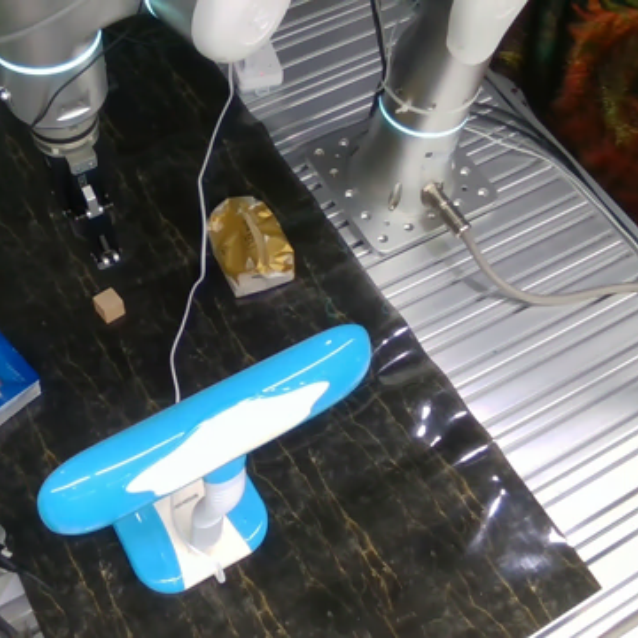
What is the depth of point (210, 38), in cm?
64.1
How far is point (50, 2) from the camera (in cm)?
63.7
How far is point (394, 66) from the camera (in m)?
1.050
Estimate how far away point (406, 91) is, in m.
1.047
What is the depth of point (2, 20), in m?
0.650
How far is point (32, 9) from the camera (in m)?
0.638
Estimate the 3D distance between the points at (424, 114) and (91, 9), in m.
0.533
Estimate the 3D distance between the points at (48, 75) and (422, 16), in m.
0.490
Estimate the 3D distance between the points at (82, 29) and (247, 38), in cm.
13.9
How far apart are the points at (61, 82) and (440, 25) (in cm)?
47.3
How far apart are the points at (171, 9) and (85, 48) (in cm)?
9.1
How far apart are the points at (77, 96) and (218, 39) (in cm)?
15.7
